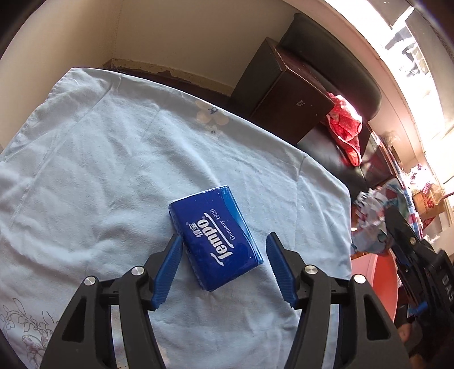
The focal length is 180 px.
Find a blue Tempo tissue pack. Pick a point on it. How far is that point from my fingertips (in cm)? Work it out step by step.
Where the fingertips would meet: at (225, 238), depth ≈ 13.1 cm
Blue Tempo tissue pack: at (221, 247), depth ≈ 12.4 cm
Forward = object depth - fingertip depth = 12.4 - 13.1 = -0.7 cm
Right of the fingertips ≈ -0.3 cm
Down from the fingertips ≈ 0.6 cm
Straight-line distance = √(forward² + right² + down²) = √((-0.7)² + (-0.3)² + 0.6²) = 1.0 cm
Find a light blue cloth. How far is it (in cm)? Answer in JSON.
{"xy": [92, 173], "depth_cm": 12.9}
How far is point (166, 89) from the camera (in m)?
0.19
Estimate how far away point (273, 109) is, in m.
0.43
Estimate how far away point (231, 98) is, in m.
1.01
